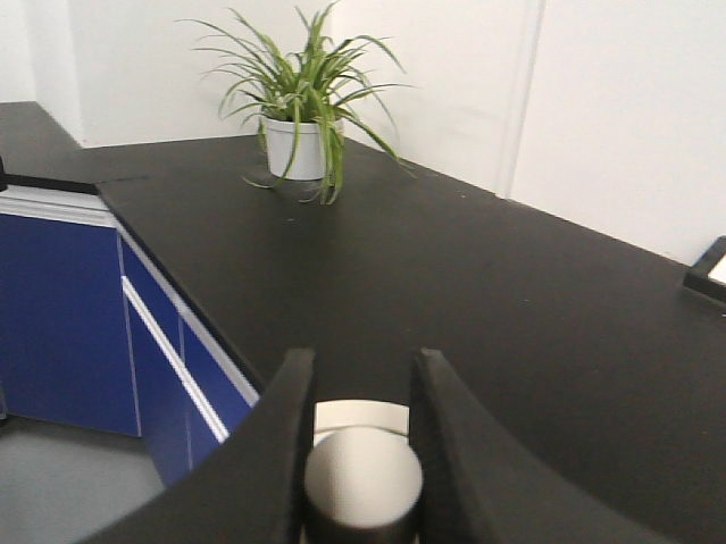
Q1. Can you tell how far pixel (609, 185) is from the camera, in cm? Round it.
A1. 102 centimeters

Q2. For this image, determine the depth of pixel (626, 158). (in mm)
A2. 984 millimeters

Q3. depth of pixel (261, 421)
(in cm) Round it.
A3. 9 centimeters

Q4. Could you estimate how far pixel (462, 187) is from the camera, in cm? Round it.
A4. 126 centimeters

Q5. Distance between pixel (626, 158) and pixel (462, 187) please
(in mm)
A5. 363 millimeters

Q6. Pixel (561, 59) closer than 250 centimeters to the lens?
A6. yep

